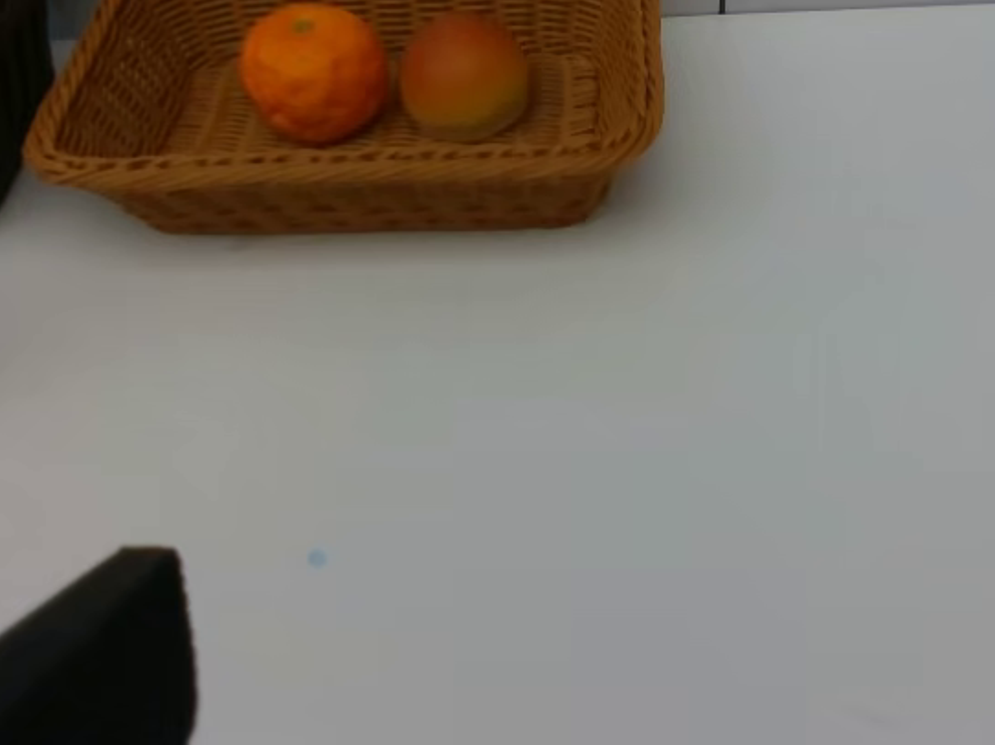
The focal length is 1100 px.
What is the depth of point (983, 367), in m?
0.484
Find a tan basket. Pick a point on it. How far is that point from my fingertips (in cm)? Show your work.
Where the fingertips would meet: at (610, 597), depth: about 12.0 cm
Tan basket: at (353, 195), depth: about 53.1 cm
Ahead = object depth - fingertip depth = 53.1 - 12.0 = 41.1 cm
Right of the fingertips: about -10.7 cm
Down from the fingertips: about -8.7 cm
Total distance = sqrt(ahead^2 + right^2 + down^2) = sqrt(41.1^2 + (-10.7)^2 + (-8.7)^2) = 43.4 cm
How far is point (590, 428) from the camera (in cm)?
47.5
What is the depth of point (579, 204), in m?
0.541
